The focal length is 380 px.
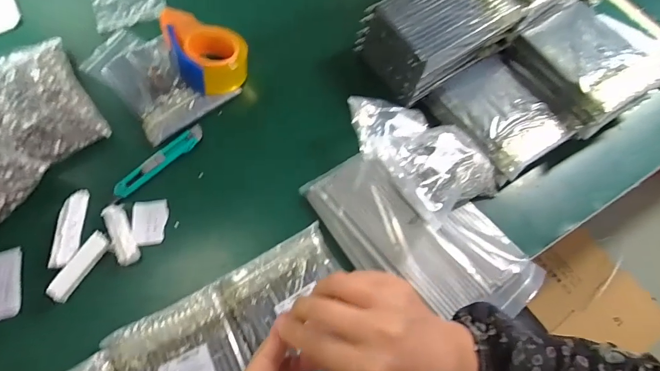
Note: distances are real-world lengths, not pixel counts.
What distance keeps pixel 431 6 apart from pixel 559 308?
86.6 centimetres

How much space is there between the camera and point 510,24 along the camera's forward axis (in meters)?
0.574

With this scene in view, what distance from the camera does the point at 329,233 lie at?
1.766ft

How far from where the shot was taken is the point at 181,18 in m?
0.604

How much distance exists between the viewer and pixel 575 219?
540mm

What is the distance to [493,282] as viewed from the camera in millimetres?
484

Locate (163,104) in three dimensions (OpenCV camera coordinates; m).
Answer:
(-0.258, -0.127, 0.612)

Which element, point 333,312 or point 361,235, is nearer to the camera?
point 333,312

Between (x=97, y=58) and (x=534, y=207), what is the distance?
2.455ft

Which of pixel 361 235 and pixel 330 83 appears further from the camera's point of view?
pixel 330 83

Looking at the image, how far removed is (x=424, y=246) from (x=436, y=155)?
12.2 centimetres

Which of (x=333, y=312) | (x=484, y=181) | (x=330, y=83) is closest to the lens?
(x=333, y=312)

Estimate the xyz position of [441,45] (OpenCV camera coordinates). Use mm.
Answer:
(163, -203, 550)

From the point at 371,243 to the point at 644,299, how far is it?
92.2cm

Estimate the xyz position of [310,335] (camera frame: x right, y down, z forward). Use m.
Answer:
(-0.011, 0.095, 0.244)

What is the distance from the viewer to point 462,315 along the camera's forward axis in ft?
1.009

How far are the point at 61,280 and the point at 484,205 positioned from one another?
589 mm

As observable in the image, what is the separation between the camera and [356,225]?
524 millimetres

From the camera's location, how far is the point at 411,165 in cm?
50.2

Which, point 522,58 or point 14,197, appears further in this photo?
point 522,58

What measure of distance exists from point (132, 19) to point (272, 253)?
0.530m

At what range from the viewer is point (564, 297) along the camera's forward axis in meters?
0.998

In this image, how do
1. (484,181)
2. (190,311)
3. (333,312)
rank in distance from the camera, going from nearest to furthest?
(333,312) → (190,311) → (484,181)
